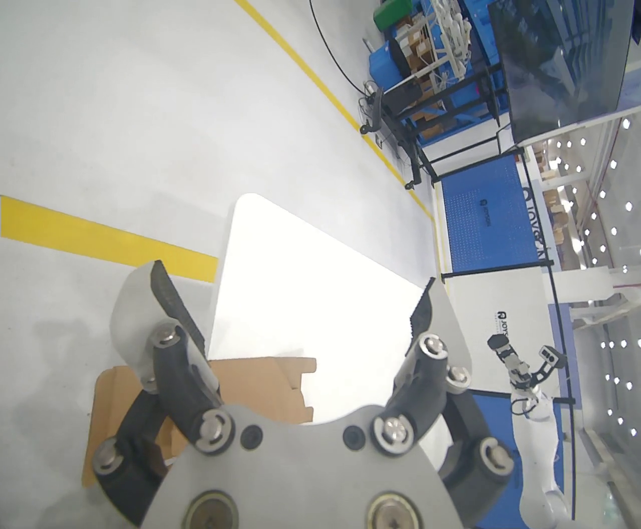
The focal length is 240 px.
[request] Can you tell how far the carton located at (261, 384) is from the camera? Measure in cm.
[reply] In camera coordinates, the carton located at (261, 384) has a depth of 25.5 cm.
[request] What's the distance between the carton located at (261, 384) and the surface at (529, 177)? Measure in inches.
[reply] In the real scene, the carton located at (261, 384) and the surface at (529, 177) are separated by 159.4 in, point to point.
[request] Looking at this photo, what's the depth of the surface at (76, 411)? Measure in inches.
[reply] Relative to the camera, the surface at (76, 411) sits at a depth of 21.8 in.
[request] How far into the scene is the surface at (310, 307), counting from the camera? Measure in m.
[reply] In this image, the depth of the surface at (310, 307) is roughly 0.339 m.
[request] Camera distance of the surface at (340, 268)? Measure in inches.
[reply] The surface at (340, 268) sits 16.2 in from the camera.
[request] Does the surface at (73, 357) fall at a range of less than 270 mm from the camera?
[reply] nope
